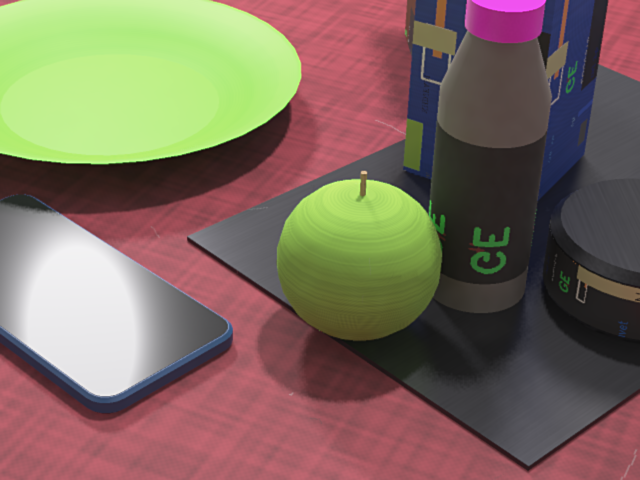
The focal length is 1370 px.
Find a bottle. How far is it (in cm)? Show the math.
Location: (490, 156)
Edge pixels: (434, 149), (542, 159)
Apparent span = √((542 − 434)² + (159 − 149)²) = 108 px
Physical span ≈ 4.4 cm
Distance = focal length × physical span ÷ apparent span = 1370 × 4.4 ÷ 108 = 55.8 cm
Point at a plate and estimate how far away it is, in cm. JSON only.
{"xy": [135, 78], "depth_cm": 75.8}
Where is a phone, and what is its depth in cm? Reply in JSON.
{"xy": [94, 311], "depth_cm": 57.0}
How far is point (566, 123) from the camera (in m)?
0.66
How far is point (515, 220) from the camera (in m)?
0.56
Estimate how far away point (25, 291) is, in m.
0.58
